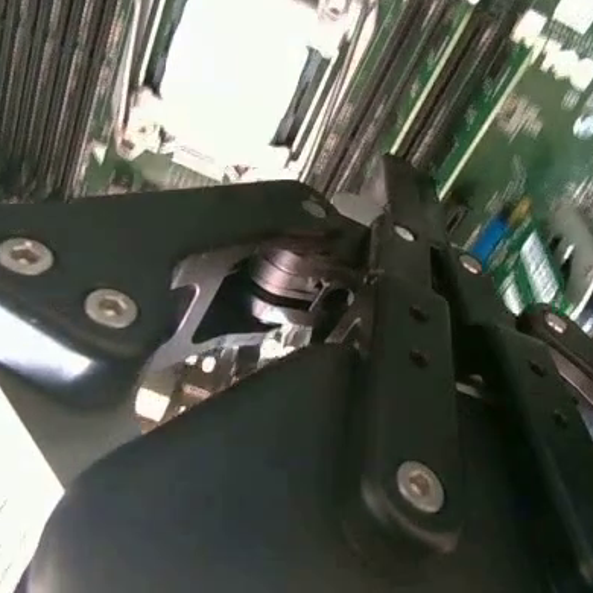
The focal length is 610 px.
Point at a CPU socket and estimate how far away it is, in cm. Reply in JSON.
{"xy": [250, 41], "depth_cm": 20.0}
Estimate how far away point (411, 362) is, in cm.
8.4
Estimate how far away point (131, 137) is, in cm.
22.3
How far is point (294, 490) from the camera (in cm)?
6.7
